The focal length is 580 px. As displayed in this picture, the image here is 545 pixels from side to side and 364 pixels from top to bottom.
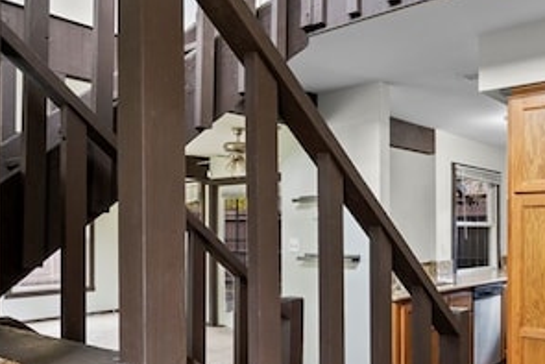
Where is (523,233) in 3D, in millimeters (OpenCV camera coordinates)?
(1259, 257, 2755)

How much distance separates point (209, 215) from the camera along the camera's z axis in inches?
330

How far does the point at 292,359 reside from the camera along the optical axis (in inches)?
65.9

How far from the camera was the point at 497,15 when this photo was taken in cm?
270

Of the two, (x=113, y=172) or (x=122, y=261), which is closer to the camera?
(x=122, y=261)

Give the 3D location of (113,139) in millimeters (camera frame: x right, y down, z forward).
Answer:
(-388, -102, 1564)

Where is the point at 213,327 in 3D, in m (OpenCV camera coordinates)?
(-0.76, 1.98, 7.96)

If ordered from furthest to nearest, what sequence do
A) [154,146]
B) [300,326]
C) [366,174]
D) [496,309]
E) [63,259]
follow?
[496,309]
[366,174]
[300,326]
[63,259]
[154,146]

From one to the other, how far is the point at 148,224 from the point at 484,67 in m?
2.54

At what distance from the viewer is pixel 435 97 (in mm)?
4231

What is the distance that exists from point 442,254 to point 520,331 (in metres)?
2.66

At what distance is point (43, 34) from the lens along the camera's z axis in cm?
180

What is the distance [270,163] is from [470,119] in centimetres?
419

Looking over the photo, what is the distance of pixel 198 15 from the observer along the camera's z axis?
210cm

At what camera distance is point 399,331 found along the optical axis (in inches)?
151

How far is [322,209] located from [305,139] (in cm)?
15

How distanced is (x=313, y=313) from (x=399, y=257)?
279 cm

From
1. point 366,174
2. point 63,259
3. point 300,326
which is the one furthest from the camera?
point 366,174

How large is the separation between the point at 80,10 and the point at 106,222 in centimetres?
523

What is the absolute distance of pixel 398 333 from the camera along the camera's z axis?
383 centimetres

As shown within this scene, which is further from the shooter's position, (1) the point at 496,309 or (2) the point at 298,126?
(1) the point at 496,309

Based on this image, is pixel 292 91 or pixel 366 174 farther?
pixel 366 174

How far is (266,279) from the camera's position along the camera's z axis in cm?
105
